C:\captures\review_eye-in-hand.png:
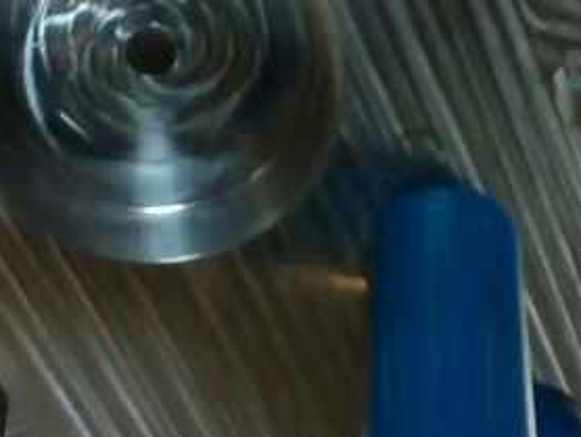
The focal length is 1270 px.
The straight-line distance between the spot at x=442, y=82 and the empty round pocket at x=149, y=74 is 0.03 metres.
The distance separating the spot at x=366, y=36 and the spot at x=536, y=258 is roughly 0.04 metres.
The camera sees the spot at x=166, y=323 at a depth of 0.15 metres.
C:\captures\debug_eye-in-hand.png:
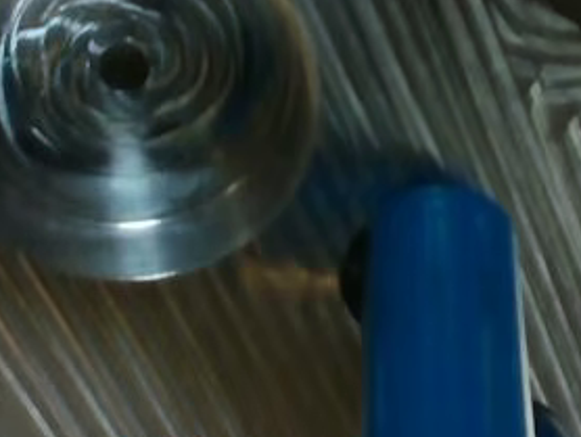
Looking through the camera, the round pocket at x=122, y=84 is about 0.14 metres away.
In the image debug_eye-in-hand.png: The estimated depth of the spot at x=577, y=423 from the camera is 0.16 metres.
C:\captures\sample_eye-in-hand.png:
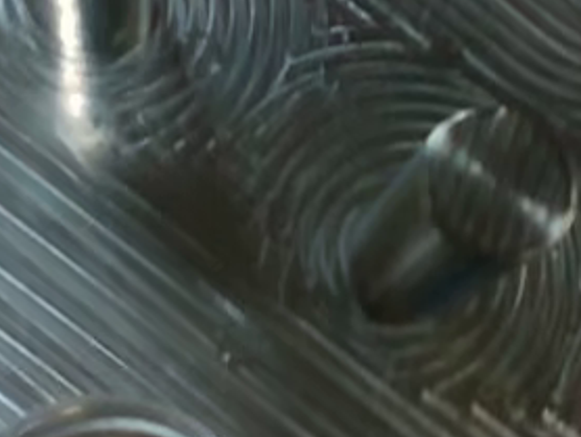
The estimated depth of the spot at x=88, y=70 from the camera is 0.17 metres.
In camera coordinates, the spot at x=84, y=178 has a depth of 0.17 metres.
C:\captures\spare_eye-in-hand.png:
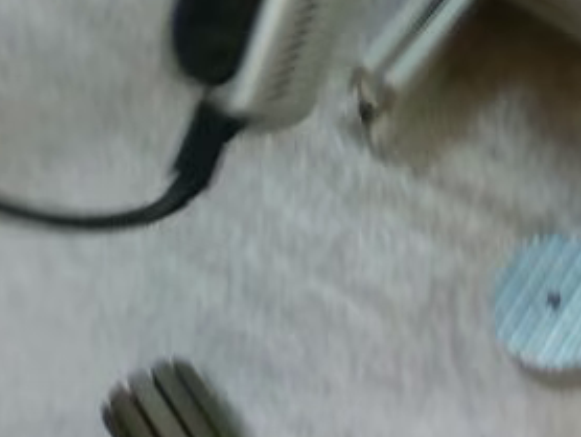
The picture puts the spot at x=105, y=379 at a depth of 0.54 metres.
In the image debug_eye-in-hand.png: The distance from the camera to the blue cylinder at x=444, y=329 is 0.12 metres.
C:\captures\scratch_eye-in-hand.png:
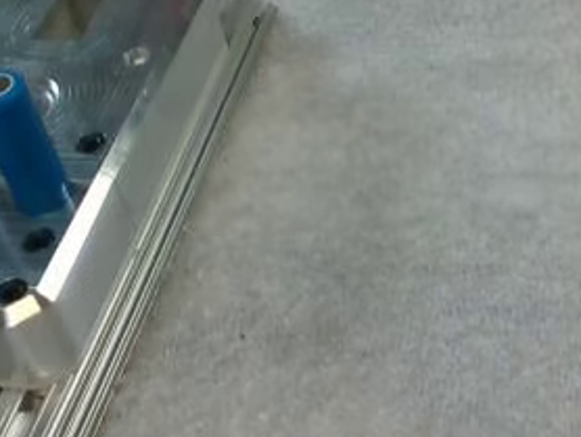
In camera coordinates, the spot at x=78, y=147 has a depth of 0.44 metres.
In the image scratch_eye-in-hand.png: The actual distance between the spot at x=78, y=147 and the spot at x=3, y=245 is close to 0.05 metres.
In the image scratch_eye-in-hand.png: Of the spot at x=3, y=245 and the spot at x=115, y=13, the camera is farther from the spot at x=115, y=13.
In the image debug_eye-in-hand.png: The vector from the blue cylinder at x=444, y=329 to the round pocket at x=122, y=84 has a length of 0.05 metres.
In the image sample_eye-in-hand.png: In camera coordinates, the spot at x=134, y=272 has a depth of 0.16 metres.
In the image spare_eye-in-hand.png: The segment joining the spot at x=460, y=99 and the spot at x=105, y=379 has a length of 0.19 metres.
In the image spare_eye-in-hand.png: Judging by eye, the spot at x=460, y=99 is 0.52 metres from the camera.
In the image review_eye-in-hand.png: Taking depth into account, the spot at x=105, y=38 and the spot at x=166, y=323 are 0.03 metres apart.
